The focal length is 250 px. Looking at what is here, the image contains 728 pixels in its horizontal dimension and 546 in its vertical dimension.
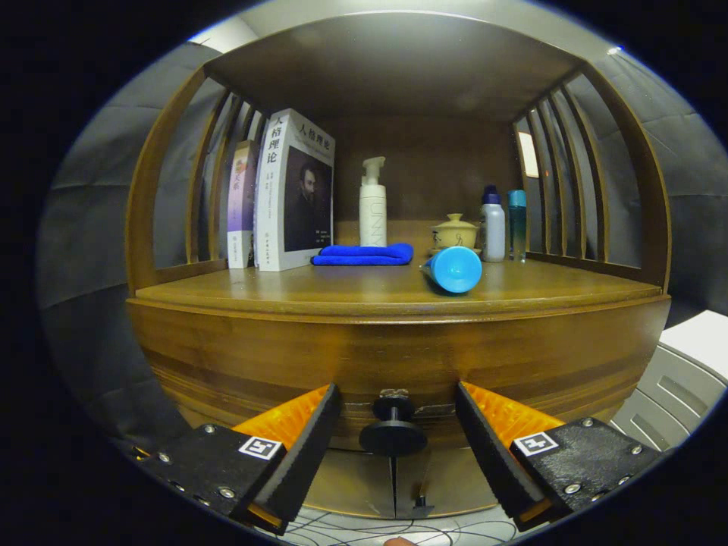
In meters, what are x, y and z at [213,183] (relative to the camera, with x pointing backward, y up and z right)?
(-0.314, 0.160, -0.240)

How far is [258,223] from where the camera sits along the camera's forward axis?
0.313 meters

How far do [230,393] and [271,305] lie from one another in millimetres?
99

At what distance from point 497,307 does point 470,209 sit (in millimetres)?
414

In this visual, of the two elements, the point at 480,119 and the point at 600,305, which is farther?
the point at 480,119

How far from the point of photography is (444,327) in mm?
129

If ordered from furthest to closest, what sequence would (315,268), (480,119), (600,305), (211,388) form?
(480,119) > (315,268) > (211,388) > (600,305)

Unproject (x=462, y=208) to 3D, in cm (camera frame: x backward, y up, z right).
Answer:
(-47.6, 15.9, 20.2)

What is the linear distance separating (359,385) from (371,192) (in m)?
0.344

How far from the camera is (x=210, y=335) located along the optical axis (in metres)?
0.152

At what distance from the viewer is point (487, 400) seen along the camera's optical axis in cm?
10.4

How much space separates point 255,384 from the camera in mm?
151

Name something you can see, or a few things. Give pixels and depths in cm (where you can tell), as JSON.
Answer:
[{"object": "countertop", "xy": [356, 287]}, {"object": "round dark drawer knob", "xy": [393, 431], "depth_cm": 10.1}, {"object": "blue bottle", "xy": [453, 269], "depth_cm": 15.2}, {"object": "folded blue cloth", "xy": [363, 255], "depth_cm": 36.0}, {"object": "white pump bottle", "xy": [372, 203], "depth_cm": 39.5}, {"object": "lidded ceramic cup", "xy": [455, 231], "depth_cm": 35.7}]

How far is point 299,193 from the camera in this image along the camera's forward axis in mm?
347

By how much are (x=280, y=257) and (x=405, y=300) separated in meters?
0.222

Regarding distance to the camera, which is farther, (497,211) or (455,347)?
(497,211)

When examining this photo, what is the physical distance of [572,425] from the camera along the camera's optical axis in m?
0.050

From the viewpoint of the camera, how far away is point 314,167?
377 millimetres
